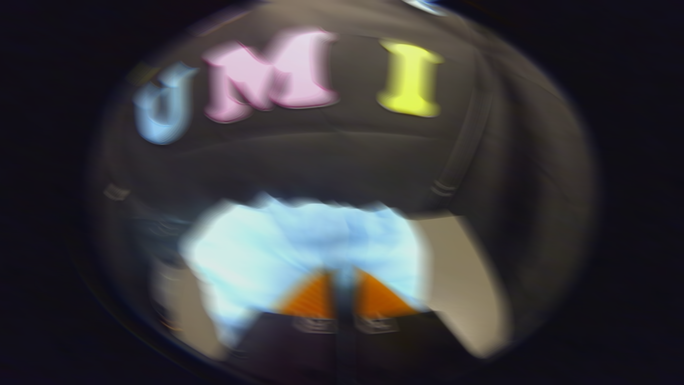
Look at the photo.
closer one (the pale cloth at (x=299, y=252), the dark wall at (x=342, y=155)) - the pale cloth
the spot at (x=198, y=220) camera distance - 0.59m
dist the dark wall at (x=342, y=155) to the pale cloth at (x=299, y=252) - 0.41m
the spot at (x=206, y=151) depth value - 0.40m
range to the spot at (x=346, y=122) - 0.43m
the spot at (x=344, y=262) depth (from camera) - 0.14m
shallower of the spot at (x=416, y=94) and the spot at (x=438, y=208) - the spot at (x=416, y=94)
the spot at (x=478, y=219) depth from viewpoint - 0.55m
